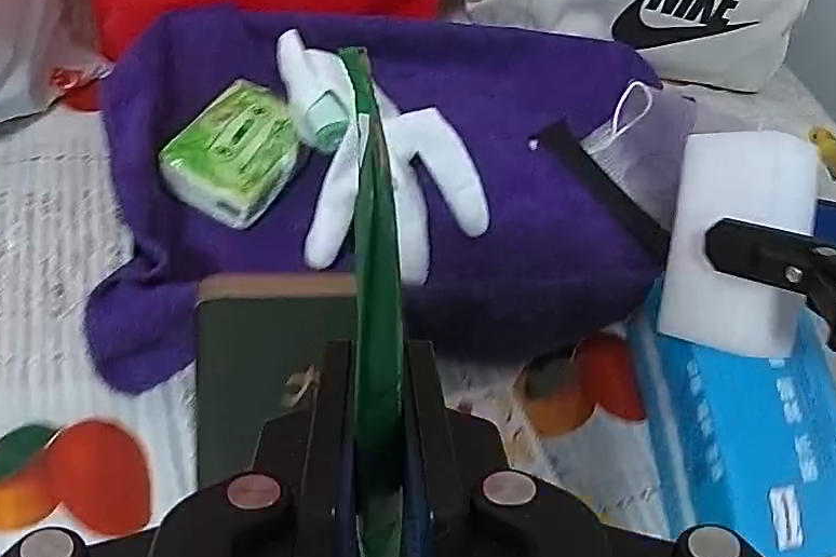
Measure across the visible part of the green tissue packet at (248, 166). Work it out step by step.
Actual size ≈ 5.9 cm
Opposite edges: (197, 115), (278, 196)
Size in the image = √((278 − 197)² + (196 − 115)²) = 115 px
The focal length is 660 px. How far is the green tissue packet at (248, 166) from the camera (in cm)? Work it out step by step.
Distance = focal length × actual size / size in the image = 660 × 5.9 / 115 = 33.9 cm
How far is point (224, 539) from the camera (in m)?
0.06
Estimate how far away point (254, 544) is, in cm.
6.7
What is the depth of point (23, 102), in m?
0.34
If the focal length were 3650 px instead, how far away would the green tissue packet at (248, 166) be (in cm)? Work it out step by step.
Distance = focal length × actual size / size in the image = 3650 × 5.9 / 115 = 187.3 cm
